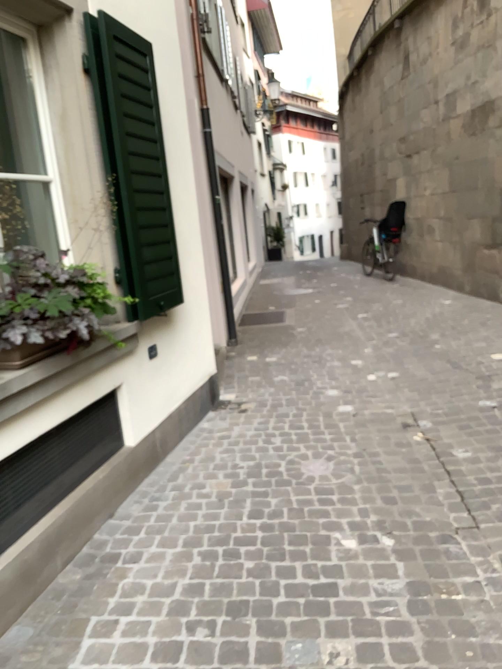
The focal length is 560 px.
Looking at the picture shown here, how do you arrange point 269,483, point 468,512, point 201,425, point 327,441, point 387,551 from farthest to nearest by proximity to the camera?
point 201,425, point 327,441, point 269,483, point 468,512, point 387,551

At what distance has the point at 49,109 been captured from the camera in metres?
2.73

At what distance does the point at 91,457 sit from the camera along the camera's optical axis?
9.14ft

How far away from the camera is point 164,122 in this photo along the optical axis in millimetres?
3689

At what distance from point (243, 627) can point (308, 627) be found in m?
0.23

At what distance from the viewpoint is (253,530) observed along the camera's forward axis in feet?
8.50

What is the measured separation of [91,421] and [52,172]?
1.21 m

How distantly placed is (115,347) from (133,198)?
0.80 meters

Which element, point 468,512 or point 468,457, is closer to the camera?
point 468,512

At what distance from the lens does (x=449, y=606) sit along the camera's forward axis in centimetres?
207

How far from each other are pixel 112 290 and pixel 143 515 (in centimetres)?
112

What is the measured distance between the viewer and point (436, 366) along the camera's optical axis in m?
4.86

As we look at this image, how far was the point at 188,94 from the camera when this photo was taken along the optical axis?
4086 mm

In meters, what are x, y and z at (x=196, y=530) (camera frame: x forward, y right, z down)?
(2.61, -0.26, 0.92)

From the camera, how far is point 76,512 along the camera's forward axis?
254 centimetres

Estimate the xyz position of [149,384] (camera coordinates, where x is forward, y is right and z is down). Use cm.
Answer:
(331, -60, 30)

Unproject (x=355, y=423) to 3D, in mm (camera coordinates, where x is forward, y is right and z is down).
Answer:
(3781, 694, 609)

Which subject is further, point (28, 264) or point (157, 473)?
point (157, 473)

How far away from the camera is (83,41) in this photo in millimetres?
2740

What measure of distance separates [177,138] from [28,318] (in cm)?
217

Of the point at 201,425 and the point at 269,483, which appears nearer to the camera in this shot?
the point at 269,483

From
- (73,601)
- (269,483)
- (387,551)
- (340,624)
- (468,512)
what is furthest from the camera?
(269,483)

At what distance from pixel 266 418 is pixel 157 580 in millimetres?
1791
